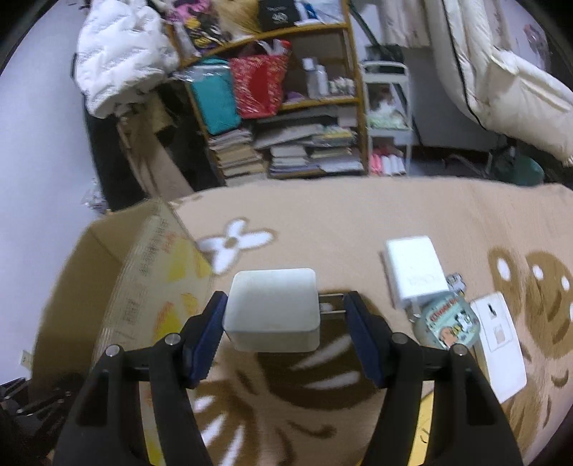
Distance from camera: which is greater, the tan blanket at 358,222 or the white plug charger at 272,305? the tan blanket
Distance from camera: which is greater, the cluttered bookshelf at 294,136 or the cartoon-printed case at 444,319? the cluttered bookshelf
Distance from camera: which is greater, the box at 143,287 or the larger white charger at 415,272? the larger white charger
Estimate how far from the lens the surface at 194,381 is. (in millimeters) around 60 mm
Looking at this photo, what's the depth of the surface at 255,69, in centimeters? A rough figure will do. around 60 cm
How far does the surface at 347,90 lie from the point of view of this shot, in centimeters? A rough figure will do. around 74 cm
